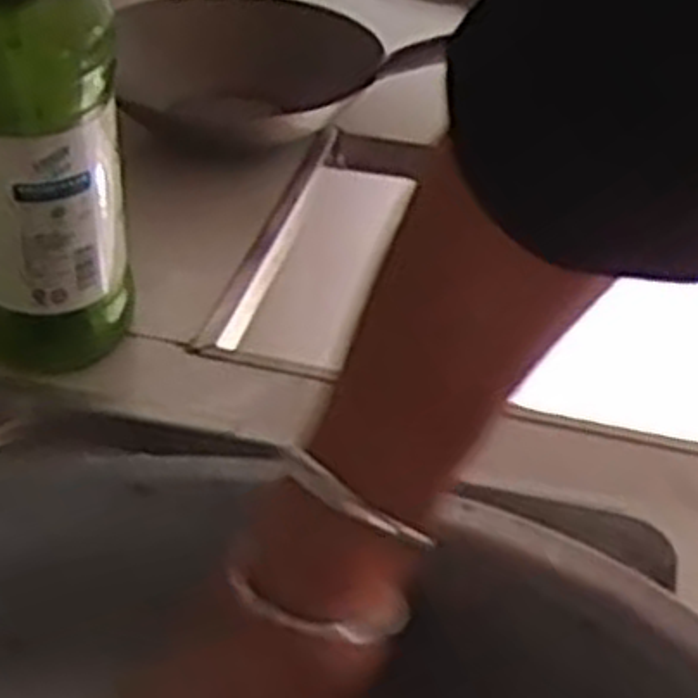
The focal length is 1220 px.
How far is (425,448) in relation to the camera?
389 mm

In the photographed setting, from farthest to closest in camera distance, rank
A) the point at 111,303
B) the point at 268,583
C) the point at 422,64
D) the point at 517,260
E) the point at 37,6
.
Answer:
1. the point at 422,64
2. the point at 111,303
3. the point at 37,6
4. the point at 268,583
5. the point at 517,260

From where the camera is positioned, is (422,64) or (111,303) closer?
(111,303)

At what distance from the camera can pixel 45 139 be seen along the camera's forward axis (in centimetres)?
55.8

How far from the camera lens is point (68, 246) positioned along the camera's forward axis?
0.597m

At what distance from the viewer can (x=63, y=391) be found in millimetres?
623

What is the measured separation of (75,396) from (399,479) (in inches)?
11.01

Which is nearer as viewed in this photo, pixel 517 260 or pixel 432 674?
pixel 517 260

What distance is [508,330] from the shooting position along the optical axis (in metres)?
0.380

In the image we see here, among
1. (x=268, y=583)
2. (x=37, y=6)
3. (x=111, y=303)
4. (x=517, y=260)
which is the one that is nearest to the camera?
(x=517, y=260)

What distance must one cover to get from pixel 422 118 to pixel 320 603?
52.6 centimetres

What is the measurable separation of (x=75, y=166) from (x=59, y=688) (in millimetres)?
244

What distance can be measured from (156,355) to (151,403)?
0.138 feet

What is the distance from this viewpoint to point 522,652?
0.423m

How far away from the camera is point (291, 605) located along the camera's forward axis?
1.319 ft

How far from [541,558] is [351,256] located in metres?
0.487

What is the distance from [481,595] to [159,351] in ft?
0.938

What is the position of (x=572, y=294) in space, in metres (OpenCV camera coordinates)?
(0.069, -0.017, 0.378)

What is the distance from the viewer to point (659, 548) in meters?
0.560

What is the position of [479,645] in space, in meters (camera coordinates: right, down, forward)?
(0.046, 0.105, 0.435)

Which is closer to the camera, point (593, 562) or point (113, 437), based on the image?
point (593, 562)

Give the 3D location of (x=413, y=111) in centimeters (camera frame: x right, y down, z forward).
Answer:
(4.5, -16.6, 85.4)

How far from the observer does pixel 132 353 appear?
0.658 m
